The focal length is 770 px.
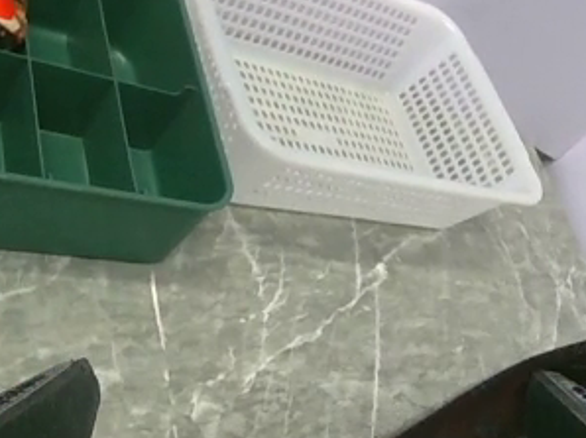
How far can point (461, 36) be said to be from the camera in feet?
2.756

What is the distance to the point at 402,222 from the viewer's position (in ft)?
2.481

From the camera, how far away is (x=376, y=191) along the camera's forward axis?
0.661m

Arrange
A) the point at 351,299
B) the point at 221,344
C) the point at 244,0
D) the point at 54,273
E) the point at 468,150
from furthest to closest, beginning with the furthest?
the point at 468,150 > the point at 244,0 > the point at 351,299 > the point at 221,344 > the point at 54,273

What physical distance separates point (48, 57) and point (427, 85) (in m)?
0.413

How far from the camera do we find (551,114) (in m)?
1.010

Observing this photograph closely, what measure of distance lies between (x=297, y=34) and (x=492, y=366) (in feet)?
1.246

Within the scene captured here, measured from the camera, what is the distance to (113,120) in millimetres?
549

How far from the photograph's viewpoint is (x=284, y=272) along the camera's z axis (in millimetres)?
635

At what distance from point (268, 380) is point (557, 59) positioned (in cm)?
58.6

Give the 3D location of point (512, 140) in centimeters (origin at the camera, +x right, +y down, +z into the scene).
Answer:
(22.1, -7.9, 77.4)

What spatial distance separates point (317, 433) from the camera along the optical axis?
554 mm

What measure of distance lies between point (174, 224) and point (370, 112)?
38.9 cm

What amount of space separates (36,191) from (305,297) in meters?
0.252

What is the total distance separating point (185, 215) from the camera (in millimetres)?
510

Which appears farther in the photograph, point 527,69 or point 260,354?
point 527,69

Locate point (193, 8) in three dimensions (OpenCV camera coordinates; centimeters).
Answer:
(-7.6, -16.1, 61.7)

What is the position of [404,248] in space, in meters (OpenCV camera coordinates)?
(0.109, 0.029, 0.748)

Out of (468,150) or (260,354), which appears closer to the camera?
(260,354)

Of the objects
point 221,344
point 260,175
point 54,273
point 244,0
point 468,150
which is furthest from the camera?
point 468,150

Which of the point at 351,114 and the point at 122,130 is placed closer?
the point at 122,130

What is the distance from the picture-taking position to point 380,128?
0.842 meters

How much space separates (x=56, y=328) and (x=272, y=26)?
0.403m
